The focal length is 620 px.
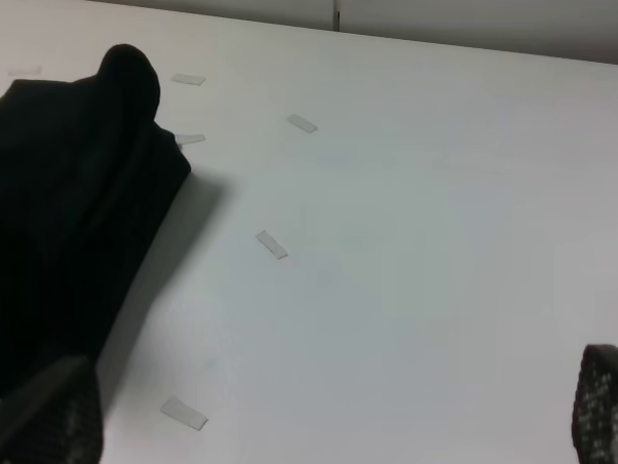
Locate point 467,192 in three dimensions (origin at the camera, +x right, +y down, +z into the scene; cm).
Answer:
(12.7, -3.2, 49.9)

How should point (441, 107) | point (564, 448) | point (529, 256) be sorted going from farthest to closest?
1. point (441, 107)
2. point (529, 256)
3. point (564, 448)

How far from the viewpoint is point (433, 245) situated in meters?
0.46

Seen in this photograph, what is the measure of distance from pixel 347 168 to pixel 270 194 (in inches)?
2.74

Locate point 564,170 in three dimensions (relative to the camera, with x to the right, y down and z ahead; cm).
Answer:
(21.0, -5.0, 51.6)

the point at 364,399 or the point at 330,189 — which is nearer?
the point at 364,399

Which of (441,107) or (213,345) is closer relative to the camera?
(213,345)

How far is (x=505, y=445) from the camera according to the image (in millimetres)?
356

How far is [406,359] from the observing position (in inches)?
15.50

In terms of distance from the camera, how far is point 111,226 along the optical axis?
0.42m

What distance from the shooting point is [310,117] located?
567 mm

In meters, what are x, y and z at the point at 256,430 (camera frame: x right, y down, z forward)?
(-0.030, 0.114, 0.361)

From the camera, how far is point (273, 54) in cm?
64.0

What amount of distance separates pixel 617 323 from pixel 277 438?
235 mm

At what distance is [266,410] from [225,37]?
43.3cm

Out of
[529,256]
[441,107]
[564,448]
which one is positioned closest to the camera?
[564,448]

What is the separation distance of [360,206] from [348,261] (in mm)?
57

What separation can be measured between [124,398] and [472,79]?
432 mm

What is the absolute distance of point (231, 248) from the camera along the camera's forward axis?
1.504 feet

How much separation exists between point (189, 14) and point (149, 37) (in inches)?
2.36

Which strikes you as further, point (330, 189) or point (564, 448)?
point (330, 189)

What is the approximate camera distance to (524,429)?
14.25 inches

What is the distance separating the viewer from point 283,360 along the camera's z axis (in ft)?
1.29
